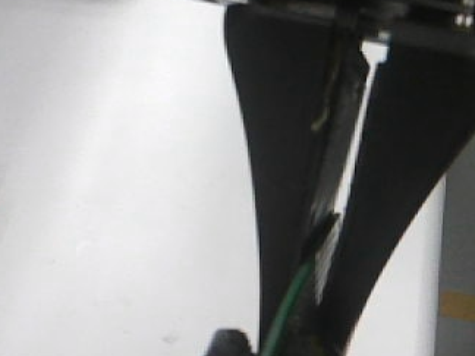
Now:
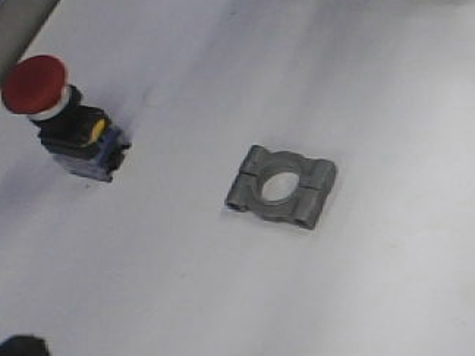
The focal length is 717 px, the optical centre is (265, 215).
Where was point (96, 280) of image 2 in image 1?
out of view
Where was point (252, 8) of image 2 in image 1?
out of view
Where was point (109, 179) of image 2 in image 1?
out of view
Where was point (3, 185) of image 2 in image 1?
out of view
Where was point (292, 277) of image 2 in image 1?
out of view
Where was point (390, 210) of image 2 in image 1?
[49, 224]
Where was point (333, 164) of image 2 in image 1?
out of view
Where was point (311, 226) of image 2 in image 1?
out of view
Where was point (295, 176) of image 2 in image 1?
out of view
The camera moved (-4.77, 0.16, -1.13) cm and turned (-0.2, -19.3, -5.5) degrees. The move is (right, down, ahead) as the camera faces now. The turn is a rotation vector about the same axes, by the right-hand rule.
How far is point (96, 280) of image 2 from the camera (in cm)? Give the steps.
Match in image 1: out of view, so can't triangulate
Estimated depth ~ 40.2 cm
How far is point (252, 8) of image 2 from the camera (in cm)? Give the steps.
Match in image 1: out of view, so can't triangulate
Estimated depth ~ 47.5 cm
